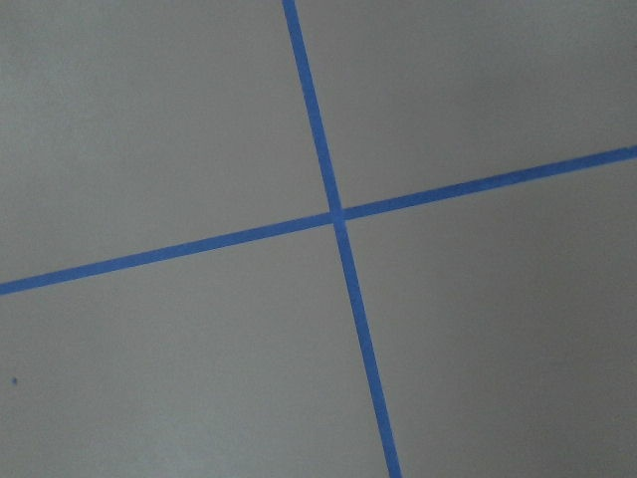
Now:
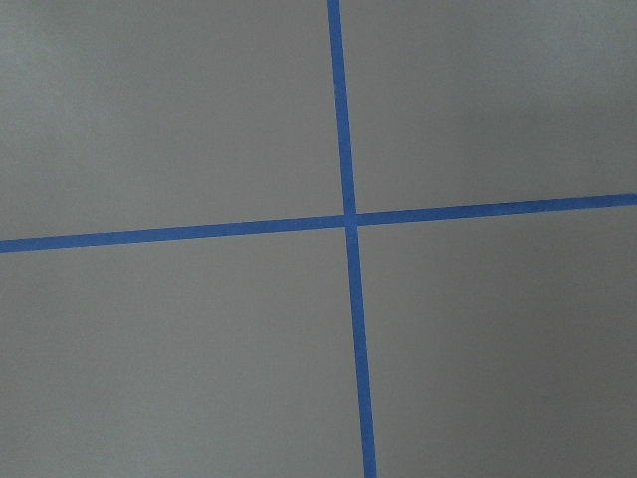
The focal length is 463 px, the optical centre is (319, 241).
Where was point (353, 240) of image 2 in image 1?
[343, 235]
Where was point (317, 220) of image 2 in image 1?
[303, 221]
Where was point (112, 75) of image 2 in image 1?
[83, 105]
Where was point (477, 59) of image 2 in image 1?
[445, 31]
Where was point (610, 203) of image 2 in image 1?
[602, 161]
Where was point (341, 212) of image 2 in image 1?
[327, 209]
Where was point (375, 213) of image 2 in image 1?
[361, 206]
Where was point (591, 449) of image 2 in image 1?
[608, 411]
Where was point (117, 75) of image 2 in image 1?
[88, 104]
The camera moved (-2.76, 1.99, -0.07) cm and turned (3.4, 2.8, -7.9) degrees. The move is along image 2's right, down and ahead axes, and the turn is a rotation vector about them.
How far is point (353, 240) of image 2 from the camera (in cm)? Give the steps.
Same point in image 1: (343, 235)
Lens distortion: small
Corrected for the turn = (343, 235) rotated by (-3.4, -2.8, 7.9) degrees = (319, 264)
Disparity in x = 319 − 353 = -34 px
Pixels from centre = 319 − 319 = 0 px
Depth = (focal length × move right − pixels from centre × move ahead) ÷ disparity = (463 × (-2.76) − 0 × (-0.07)) ÷ (-34) = (-1277.88 − 0) ÷ (-34) = -1277.88 ÷ (-34) = 37.6 cm
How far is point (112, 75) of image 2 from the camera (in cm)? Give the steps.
Same point in image 1: (83, 105)
Lens distortion: small
Corrected for the turn = (83, 105) rotated by (-3.4, -2.8, 7.9) degrees = (78, 99)
Disparity in x = 78 − 112 = -34 px
Pixels from centre = 78 − 319 = -241 px
Depth = (focal length × move right − pixels from centre × move ahead) ÷ disparity = (463 × (-2.76) − (-241) × (-0.07)) ÷ (-34) = (-1277.88 − 16.87) ÷ (-34) = -1294.75 ÷ (-34) = 38.1 cm
